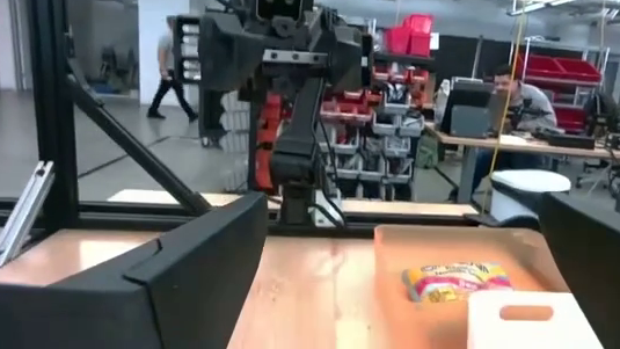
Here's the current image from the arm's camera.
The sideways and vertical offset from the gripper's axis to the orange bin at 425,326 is 0.048 meters to the right and 0.250 meters down.
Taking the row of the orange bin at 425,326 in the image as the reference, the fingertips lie above it.
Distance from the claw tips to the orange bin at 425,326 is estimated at 0.318 meters.
